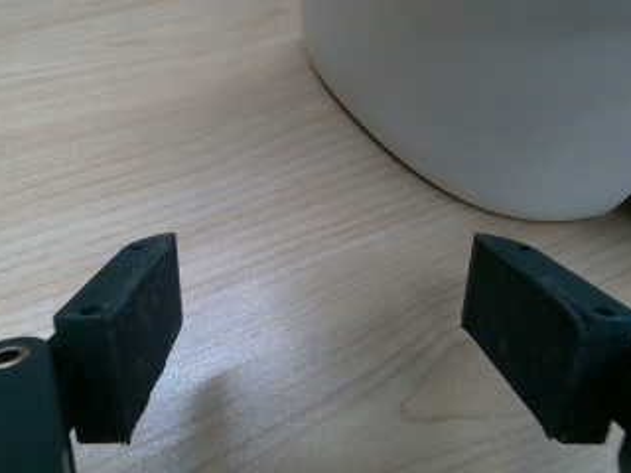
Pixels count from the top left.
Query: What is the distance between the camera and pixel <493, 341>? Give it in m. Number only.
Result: 0.091
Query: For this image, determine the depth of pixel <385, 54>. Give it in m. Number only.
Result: 0.146
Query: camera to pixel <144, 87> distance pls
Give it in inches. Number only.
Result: 7.7
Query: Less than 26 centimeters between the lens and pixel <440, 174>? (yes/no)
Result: yes
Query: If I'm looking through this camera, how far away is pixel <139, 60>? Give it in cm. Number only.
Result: 21.1
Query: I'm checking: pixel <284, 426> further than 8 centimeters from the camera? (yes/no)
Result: yes
